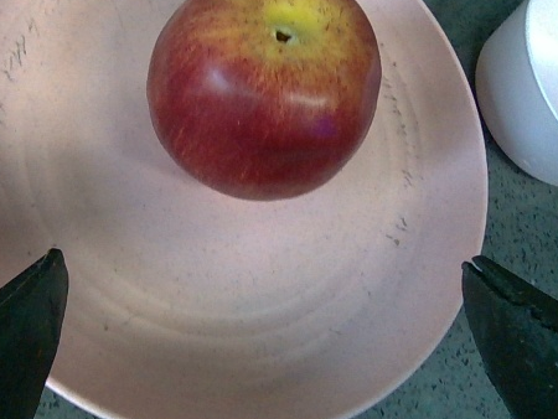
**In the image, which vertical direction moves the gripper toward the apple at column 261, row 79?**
up

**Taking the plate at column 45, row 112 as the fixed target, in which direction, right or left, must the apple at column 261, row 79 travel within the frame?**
left

